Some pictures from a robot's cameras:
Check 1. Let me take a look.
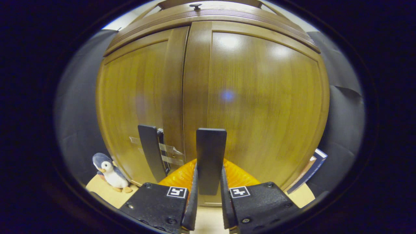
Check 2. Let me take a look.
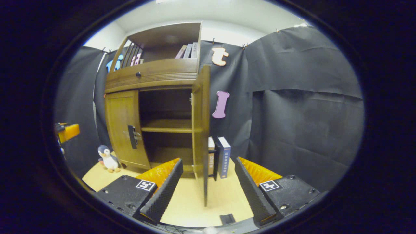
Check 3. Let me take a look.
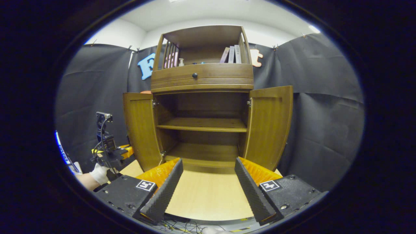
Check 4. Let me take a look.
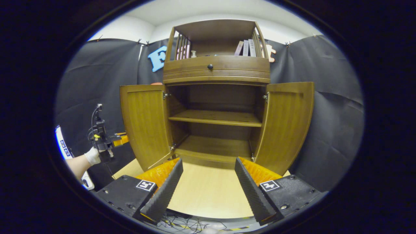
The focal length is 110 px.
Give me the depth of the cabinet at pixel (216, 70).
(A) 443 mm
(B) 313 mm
A
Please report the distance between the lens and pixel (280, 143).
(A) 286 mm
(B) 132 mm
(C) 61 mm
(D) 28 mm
A
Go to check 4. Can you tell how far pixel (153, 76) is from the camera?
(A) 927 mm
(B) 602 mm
A
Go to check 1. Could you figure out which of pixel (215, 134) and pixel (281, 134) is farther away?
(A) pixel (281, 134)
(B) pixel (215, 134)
A
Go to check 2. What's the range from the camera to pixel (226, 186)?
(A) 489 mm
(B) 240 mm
A
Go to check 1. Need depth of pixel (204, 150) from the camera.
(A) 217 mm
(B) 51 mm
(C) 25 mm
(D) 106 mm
D
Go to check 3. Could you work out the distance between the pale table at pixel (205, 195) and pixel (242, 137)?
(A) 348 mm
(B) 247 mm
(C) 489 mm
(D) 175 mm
C
